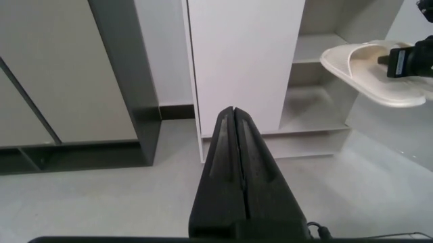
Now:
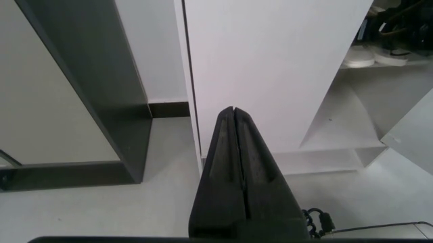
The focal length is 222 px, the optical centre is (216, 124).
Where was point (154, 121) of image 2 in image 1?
[163, 122]
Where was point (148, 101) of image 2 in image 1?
[159, 104]
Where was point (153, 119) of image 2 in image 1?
[162, 121]
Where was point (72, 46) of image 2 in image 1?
[115, 45]
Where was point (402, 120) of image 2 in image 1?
[356, 103]
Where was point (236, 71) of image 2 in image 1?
[223, 58]
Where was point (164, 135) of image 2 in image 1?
[171, 132]
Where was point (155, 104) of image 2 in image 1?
[165, 106]
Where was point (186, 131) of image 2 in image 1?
[190, 129]
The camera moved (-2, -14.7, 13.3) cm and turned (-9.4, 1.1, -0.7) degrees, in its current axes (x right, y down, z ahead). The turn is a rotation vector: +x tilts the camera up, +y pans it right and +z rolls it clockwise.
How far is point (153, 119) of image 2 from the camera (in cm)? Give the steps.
In image 1: (162, 121)
Lens distortion: small
Corrected for the turn = (162, 121) rotated by (9.4, -1.1, 0.7) degrees = (157, 83)
Disparity in y = 83 - 119 = -36 px
Pixels from centre = 83 - 124 = -41 px
Depth = (focal length * move down - pixels from centre * move ahead) / disparity = (222 * (-14.7) - (-41) * 13.3) / (-36) = (-3263.4 - (-545.3)) / (-36) = -2718.1 / (-36) = 75.5 cm
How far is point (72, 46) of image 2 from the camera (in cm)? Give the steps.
In image 1: (115, 45)
Lens distortion: small
Corrected for the turn = (115, 45) rotated by (9.4, -1.1, 0.7) degrees = (103, -1)
Disparity in y = -1 - 46 = -47 px
Pixels from centre = -1 - 124 = -125 px
Depth = (focal length * move down - pixels from centre * move ahead) / disparity = (222 * (-14.7) - (-125) * 13.3) / (-47) = (-3263.4 - (-1662.5)) / (-47) = -1600.9 / (-47) = 34.1 cm
